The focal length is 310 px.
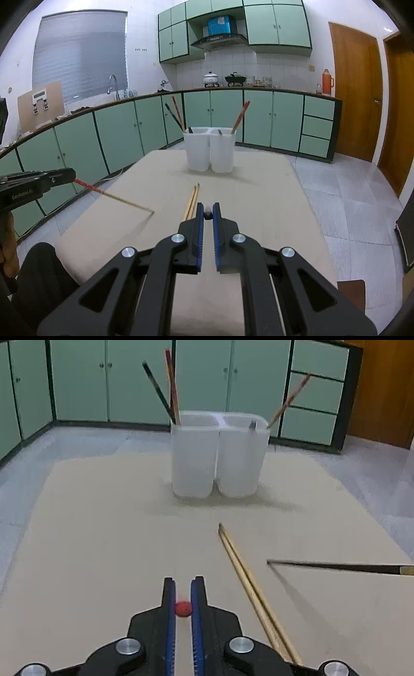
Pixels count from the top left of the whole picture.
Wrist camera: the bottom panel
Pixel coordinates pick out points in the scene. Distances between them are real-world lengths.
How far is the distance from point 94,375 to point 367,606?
6.926ft

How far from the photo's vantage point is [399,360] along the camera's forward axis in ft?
6.544

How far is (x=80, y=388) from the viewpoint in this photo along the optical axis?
1947 millimetres

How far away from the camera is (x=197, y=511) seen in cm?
46.4

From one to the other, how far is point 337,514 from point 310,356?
5.174 feet

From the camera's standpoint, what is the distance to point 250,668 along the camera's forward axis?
0.227ft

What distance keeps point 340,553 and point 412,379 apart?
2.592 m

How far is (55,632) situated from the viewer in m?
0.269

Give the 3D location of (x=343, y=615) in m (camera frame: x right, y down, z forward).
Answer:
(0.163, 0.126, 0.321)

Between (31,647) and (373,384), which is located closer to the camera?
(31,647)

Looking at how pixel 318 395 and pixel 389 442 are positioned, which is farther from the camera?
pixel 389 442

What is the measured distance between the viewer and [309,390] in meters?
1.799

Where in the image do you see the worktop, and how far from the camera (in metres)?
(92, 547), 0.380 metres

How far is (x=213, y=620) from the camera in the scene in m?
0.092

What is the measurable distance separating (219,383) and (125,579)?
5.760 ft

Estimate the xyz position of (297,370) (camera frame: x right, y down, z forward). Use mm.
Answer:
(582, -855, 1738)

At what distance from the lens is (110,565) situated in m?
0.358

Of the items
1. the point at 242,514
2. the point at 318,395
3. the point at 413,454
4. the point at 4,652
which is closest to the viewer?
the point at 4,652
